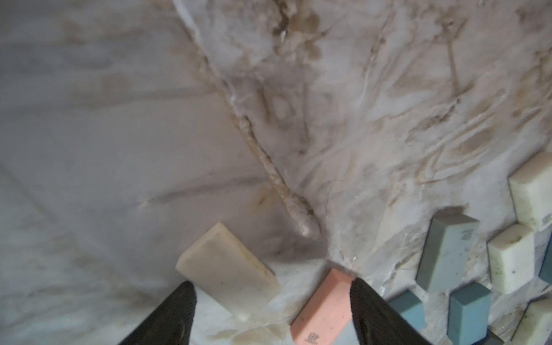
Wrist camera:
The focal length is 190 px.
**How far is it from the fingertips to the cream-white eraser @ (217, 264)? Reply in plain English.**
0.030 m, roughly.

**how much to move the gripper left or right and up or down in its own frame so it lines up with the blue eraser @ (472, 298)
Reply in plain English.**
Move 0.137 m to the right and 0.040 m down.

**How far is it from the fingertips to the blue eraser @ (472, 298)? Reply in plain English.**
0.144 m, roughly.

